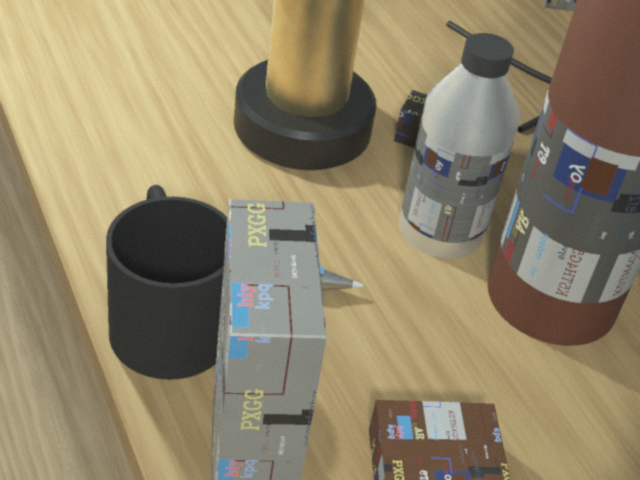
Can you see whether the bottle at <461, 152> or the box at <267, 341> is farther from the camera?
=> The bottle.
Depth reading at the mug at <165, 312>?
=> About 58.1 centimeters.
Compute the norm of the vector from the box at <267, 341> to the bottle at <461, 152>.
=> About 27.4 centimeters.
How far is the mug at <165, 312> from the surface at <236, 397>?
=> About 13.8 centimeters.
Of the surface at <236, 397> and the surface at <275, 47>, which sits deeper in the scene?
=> The surface at <275, 47>.
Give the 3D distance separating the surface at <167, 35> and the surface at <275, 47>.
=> About 17.2 centimeters.
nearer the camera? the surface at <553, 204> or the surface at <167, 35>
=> The surface at <553, 204>.
